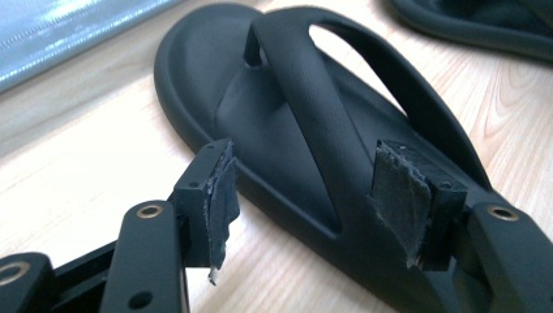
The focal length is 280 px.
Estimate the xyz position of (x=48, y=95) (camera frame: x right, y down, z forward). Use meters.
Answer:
(-0.136, -0.036, 0.168)

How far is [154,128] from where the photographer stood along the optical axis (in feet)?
0.563

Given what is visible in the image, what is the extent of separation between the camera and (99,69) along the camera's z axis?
0.182 metres

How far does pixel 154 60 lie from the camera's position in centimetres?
19.3

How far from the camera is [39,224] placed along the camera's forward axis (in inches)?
5.44

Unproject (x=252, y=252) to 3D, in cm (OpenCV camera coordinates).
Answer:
(-1.3, 5.1, 15.2)

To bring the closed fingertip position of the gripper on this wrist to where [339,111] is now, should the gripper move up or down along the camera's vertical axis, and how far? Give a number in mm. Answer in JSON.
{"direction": "up", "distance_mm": 23}

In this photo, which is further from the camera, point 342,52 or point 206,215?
point 342,52

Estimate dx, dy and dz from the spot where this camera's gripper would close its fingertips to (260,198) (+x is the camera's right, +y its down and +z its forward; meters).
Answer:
(-0.019, 0.021, 0.041)

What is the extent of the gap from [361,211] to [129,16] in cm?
20.2

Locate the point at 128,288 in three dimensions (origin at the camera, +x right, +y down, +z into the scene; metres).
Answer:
(-0.026, 0.023, 0.049)

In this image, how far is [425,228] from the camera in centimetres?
7.5

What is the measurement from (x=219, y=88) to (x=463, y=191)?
14.3 cm

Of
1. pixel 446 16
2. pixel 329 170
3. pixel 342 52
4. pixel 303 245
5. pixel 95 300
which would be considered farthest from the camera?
pixel 446 16

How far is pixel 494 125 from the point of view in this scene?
228 millimetres

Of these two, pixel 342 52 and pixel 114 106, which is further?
pixel 342 52

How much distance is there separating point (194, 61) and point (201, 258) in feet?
0.456

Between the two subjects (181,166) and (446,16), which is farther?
(446,16)

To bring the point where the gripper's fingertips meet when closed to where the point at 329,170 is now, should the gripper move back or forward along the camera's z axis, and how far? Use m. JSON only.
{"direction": "forward", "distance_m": 0.018}

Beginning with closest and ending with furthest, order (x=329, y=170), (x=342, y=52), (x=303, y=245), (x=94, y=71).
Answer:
(x=329, y=170), (x=303, y=245), (x=94, y=71), (x=342, y=52)

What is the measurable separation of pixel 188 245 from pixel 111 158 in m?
0.113

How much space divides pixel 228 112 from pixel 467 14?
257mm

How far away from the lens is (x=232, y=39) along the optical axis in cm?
19.3

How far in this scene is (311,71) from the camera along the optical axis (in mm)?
134

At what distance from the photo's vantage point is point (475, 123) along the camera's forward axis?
0.738 feet

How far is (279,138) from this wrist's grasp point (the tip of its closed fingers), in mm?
53

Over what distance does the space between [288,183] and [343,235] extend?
0.037 metres
